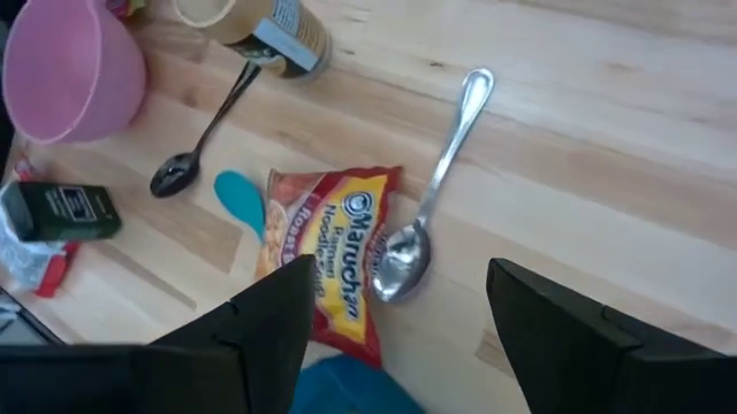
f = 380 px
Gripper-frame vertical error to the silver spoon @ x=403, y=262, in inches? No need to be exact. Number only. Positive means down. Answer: 3
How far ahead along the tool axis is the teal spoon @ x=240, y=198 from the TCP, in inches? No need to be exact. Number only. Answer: 9
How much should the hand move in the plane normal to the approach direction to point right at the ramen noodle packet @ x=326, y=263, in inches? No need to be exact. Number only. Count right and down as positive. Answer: (-2, 3)
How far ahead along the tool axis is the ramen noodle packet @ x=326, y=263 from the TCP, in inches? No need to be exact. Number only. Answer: 5
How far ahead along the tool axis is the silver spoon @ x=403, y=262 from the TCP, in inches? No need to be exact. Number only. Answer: 6
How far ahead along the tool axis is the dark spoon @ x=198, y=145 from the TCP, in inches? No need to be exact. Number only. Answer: 11
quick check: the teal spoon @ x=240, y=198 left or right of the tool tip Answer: left
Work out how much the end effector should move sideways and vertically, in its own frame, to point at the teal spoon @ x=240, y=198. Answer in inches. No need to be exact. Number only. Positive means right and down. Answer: (-5, 2)
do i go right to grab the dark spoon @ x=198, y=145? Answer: no
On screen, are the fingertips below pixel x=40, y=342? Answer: no
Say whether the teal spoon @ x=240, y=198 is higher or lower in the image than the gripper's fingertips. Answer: higher
